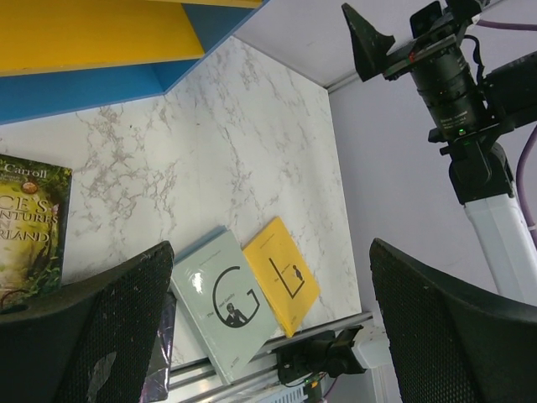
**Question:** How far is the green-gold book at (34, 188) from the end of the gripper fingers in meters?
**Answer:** 0.399 meters

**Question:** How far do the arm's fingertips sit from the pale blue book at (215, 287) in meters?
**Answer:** 0.438 meters

